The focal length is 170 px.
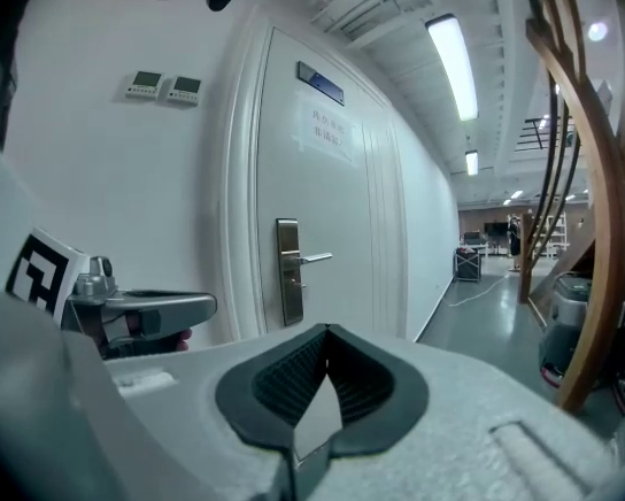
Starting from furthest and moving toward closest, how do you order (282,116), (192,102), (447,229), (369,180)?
(447,229) → (369,180) → (282,116) → (192,102)

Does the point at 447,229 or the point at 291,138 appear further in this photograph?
the point at 447,229

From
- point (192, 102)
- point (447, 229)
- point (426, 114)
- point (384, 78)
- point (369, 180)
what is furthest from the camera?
point (447, 229)

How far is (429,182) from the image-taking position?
1572mm

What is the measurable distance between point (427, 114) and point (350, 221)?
6.444 feet

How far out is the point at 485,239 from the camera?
260.1cm

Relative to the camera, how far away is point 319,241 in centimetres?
59.7

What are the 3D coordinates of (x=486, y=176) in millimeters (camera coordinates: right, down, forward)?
(3498, -1440, 2341)

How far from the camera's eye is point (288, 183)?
1.670ft

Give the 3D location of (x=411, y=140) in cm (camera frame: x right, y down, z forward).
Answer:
(90.1, -100.0, 126.2)

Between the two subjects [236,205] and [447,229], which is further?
[447,229]

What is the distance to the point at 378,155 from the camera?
83.8cm

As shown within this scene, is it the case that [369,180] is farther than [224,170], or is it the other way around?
[369,180]

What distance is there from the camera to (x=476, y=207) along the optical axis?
2697mm

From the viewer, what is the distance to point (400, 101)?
1167mm

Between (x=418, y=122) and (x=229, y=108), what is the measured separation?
2.17 m

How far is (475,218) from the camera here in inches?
108.79

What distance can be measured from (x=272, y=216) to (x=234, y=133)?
24.2cm

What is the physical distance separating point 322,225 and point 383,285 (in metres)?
0.53

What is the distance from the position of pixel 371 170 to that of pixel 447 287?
8.787 ft

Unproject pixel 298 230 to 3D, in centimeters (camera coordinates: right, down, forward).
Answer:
(-4.5, -6.2, 53.4)

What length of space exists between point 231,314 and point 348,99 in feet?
3.33

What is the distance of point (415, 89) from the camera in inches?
42.61
